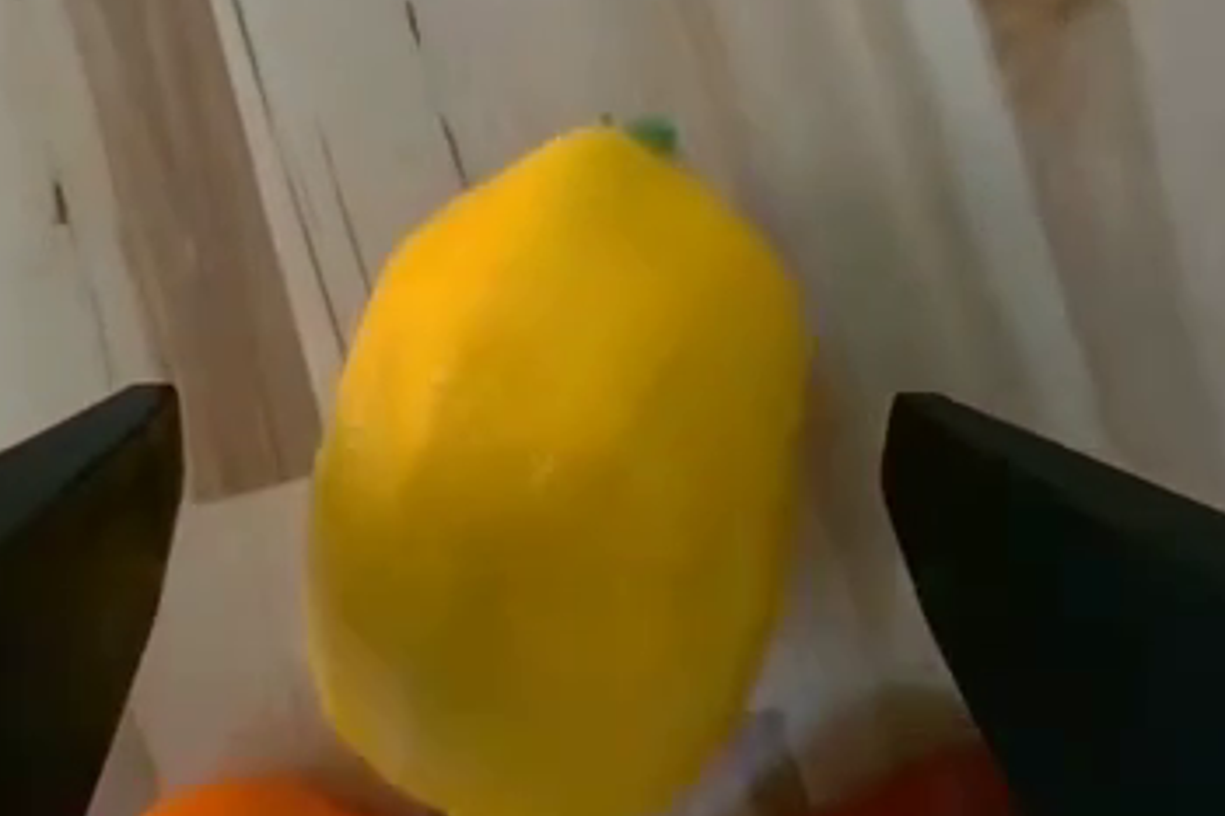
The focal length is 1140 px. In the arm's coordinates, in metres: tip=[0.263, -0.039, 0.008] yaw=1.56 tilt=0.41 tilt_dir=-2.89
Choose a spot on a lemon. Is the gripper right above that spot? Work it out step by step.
Lemon: pixel (547, 478)
Where the gripper would land: (561, 445)
Offset right in the picture ≈ 0.000 m
Offset up in the picture ≈ -0.001 m
Picture right, in the arm's axes = (cos(yaw), sin(yaw)) = (cos(1.56), sin(1.56)) = (0.011, 1.000)
Picture up, in the arm's axes = (-sin(yaw), cos(yaw)) = (-1.000, 0.011)
Move = offset right · picture right + offset up · picture up = 0.000 · (0.011, 1.000) + (-0.001) · (-1.000, 0.011) = (0.001, 0.000) m
Goal = tip + move = (0.263, -0.039) + (0.001, 0.000) = (0.264, -0.039) m
Length of the move = √(0.001² + 0.000²) = 0.001 m
Lined up (within 0.02 m)? 0.001 < 0.02, so yes
